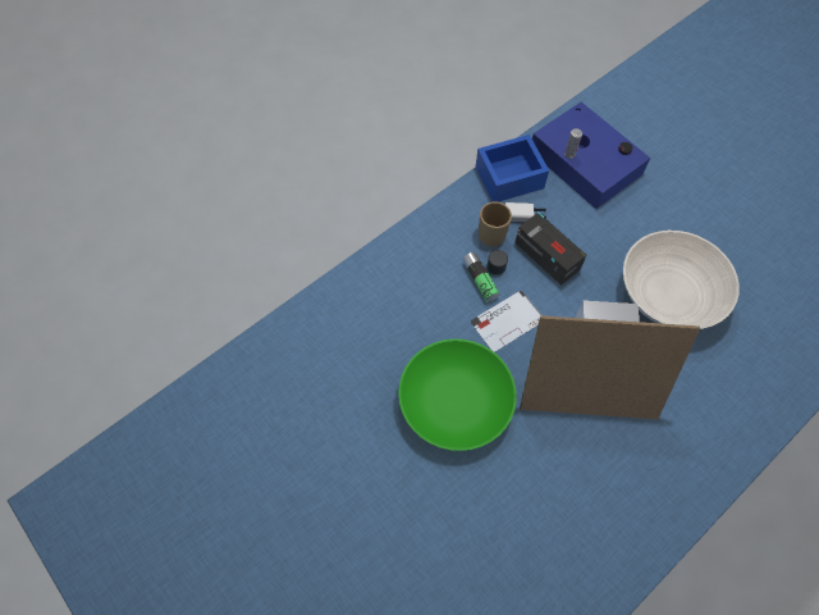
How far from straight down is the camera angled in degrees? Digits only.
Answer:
27
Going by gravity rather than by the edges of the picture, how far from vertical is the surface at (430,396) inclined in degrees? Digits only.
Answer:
88
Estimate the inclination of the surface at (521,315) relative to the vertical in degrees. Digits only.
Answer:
90
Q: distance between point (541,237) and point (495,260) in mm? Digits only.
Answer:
69
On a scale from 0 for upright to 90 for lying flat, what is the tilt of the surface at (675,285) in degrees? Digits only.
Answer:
90
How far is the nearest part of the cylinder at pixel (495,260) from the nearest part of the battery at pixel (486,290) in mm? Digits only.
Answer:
6
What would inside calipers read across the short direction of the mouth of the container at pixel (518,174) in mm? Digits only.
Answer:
56
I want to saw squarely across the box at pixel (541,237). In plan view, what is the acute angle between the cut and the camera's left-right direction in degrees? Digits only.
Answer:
40
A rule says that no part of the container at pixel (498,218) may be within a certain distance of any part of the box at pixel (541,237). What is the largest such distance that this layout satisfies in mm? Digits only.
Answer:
12
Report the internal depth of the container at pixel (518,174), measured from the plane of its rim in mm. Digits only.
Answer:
34
